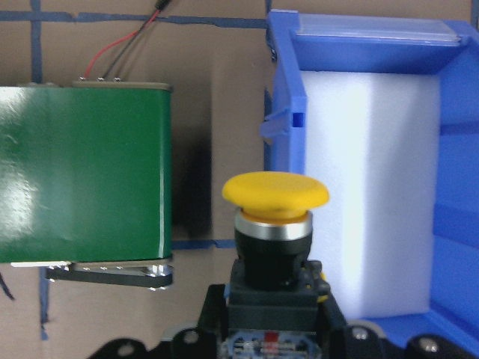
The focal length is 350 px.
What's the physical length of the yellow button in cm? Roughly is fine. approximately 4 centimetres
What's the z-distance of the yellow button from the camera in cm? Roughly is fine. approximately 13 centimetres
